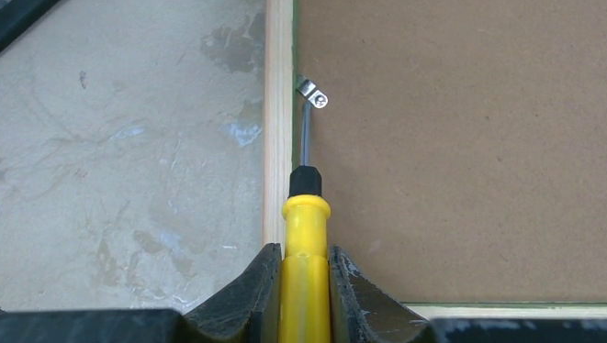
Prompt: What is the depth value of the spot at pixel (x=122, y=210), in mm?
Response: 221

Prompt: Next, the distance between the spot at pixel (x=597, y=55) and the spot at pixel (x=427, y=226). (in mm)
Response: 111

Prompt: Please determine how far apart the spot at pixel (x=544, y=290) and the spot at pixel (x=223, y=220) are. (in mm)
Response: 152

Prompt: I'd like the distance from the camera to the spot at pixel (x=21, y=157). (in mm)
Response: 243

